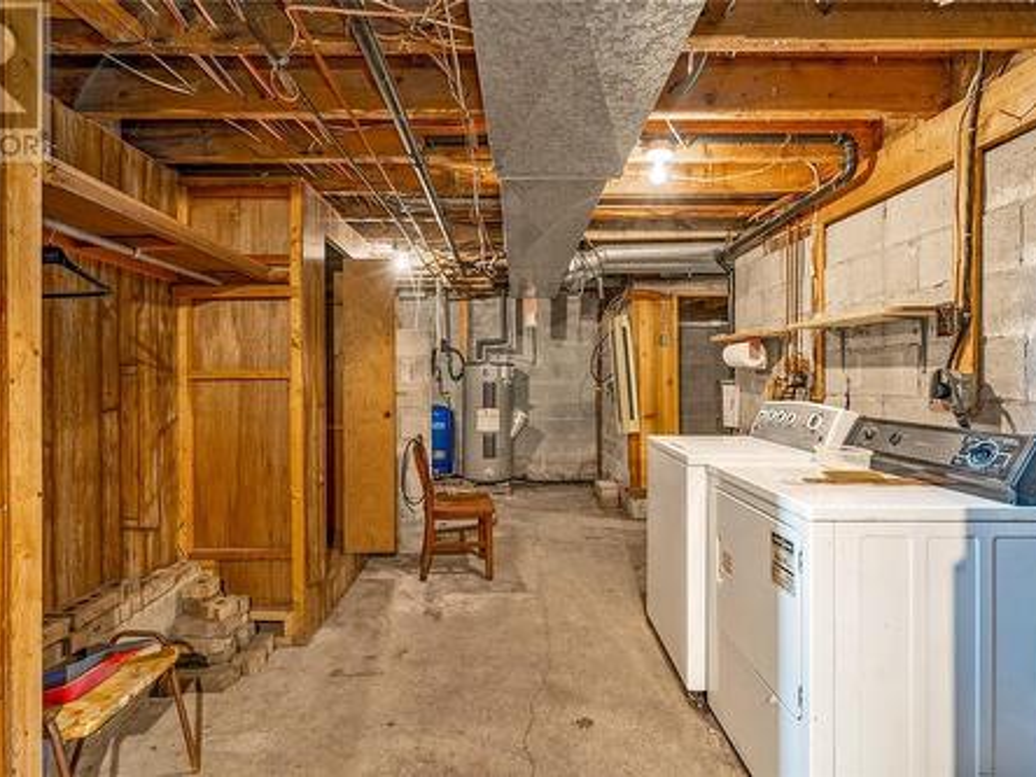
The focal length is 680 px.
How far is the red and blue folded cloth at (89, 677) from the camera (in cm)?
189.4
